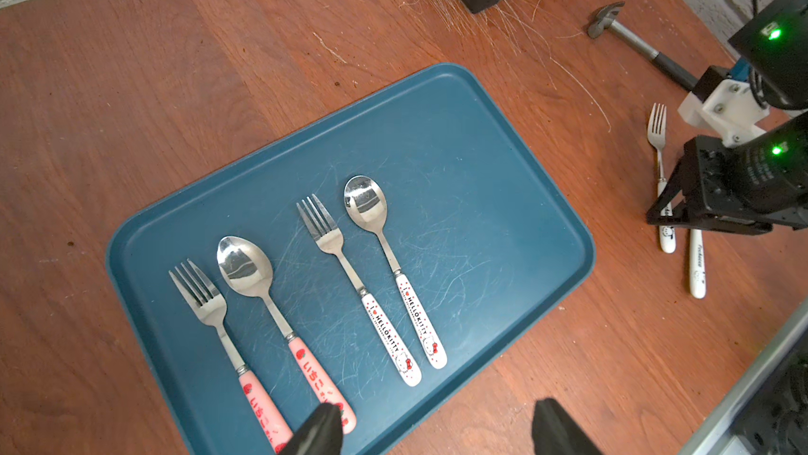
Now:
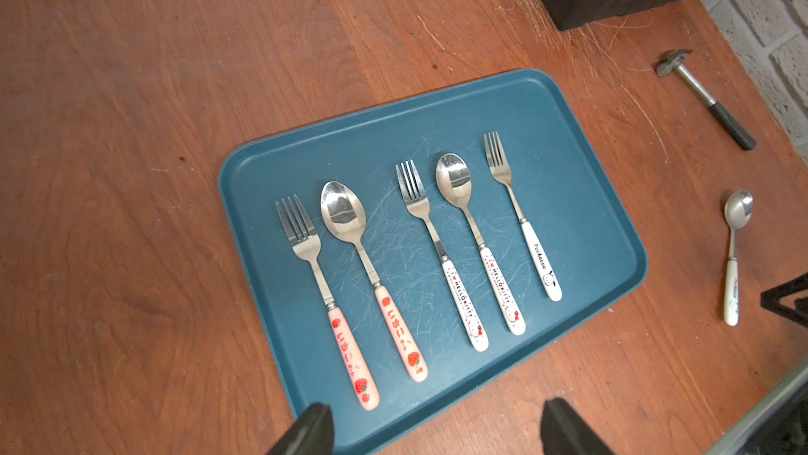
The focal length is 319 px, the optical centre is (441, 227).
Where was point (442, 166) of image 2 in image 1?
[347, 192]
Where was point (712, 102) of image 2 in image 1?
[654, 54]
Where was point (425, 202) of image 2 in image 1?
[336, 235]
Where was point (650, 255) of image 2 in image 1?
[598, 239]
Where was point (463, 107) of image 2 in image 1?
[372, 122]
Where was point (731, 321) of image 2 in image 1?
[699, 293]
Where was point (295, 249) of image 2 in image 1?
[199, 315]
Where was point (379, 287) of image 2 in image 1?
[293, 339]
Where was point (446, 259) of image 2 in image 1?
[365, 292]
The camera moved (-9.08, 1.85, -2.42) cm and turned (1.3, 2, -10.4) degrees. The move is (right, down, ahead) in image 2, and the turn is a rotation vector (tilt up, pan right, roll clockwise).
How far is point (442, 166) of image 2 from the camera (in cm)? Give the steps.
In image 1: (347, 192)
Lens distortion: small
Corrected for the turn = (347, 192) rotated by (-1.3, -2, 10.4) degrees = (342, 181)
Parallax in x = 342 − 442 = -100 px
Pixels from centre = 342 − 441 = -99 px
Depth = (focal length × move right − pixels from centre × move ahead) / parallax = (319 × (-9.08) − (-99) × (-2.42)) / (-100) = (-2896.52 − 239.58) / (-100) = -3136.1 / (-100) = 31.4 cm
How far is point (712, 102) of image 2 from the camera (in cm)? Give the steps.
In image 1: (654, 54)
Lens distortion: small, but non-square pixels can throw off triangulation
Estimated depth ≈ 46.7 cm
